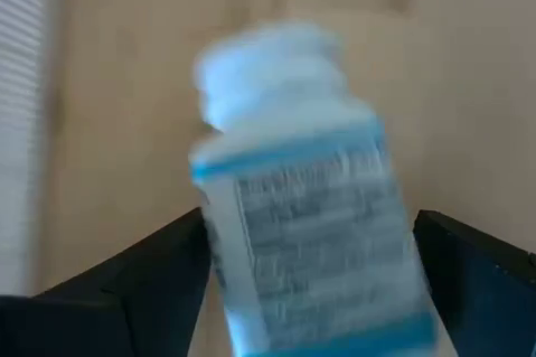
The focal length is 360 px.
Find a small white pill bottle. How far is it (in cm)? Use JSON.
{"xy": [316, 260], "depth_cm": 8.0}
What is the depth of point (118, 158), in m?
0.131
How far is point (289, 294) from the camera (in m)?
0.080
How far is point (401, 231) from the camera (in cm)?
8.1
